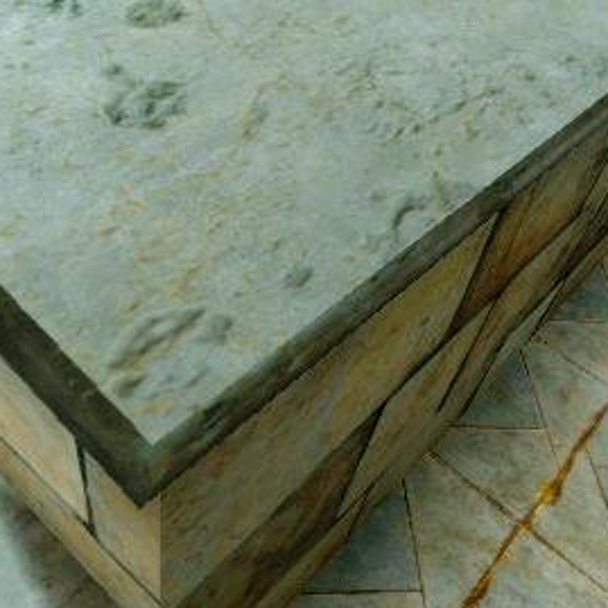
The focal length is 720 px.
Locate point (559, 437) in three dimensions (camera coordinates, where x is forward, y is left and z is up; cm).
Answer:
(303, -111, -58)

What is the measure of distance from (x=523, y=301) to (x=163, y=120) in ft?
5.79

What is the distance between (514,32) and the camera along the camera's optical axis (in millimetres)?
1361

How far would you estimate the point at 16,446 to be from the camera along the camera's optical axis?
51.6 inches

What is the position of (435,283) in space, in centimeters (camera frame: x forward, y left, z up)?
(138, -26, 4)

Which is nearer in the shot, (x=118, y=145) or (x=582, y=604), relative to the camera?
(x=118, y=145)

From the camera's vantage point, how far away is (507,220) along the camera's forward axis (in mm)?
1532

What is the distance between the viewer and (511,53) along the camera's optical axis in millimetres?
1317

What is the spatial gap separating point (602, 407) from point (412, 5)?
2416mm

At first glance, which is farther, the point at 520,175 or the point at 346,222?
the point at 520,175

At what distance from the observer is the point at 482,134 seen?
1153 millimetres

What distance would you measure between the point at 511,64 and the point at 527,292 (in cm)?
123

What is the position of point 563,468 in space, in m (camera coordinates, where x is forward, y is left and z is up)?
(2.93, -1.09, -0.69)

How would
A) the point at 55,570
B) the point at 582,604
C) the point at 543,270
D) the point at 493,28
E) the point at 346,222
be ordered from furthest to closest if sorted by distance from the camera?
the point at 582,604 > the point at 543,270 > the point at 55,570 > the point at 493,28 > the point at 346,222

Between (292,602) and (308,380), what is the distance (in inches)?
60.8

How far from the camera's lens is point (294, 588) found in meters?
2.27

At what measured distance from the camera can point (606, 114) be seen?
133 cm

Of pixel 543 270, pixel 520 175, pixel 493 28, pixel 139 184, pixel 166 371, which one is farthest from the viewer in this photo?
pixel 543 270

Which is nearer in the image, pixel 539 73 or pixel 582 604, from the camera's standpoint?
pixel 539 73

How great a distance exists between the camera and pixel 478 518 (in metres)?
2.70

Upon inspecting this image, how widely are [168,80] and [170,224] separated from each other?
254 mm

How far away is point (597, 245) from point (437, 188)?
247cm

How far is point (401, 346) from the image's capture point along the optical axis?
147 centimetres
